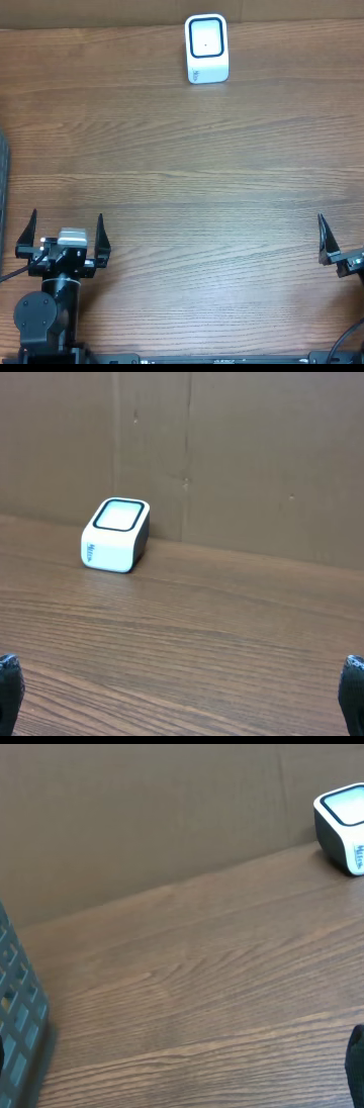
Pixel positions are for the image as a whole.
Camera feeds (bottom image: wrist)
Measured from the fingertips, the scanner seen at 363,829 is 44.4 cm away.
